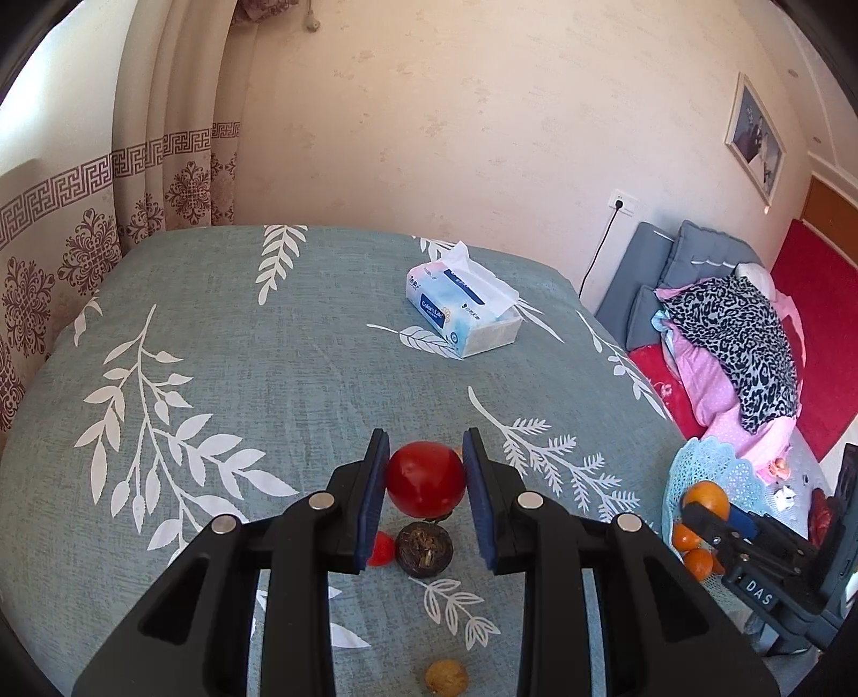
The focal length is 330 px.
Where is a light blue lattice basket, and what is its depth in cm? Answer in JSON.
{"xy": [686, 468], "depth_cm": 27.5}
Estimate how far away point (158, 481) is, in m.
0.174
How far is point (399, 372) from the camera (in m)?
0.320
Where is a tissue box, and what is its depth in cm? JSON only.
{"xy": [457, 313], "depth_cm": 35.1}
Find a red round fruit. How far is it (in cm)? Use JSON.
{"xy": [424, 473], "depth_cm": 11.0}
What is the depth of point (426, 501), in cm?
10.7
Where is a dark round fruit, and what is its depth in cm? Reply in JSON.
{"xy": [424, 545], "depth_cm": 18.7}
